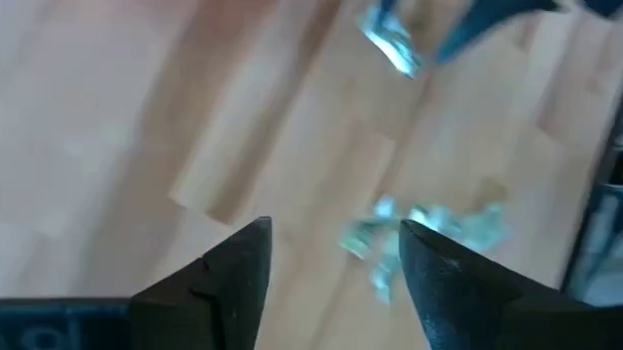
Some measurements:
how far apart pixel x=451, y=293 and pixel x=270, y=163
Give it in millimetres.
168mm

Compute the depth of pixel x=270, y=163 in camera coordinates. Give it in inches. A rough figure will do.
9in

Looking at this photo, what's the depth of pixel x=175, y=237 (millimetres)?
208mm

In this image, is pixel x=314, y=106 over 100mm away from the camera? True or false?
True

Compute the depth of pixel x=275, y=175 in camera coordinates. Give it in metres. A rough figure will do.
0.23m

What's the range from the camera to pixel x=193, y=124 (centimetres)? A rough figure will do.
21cm

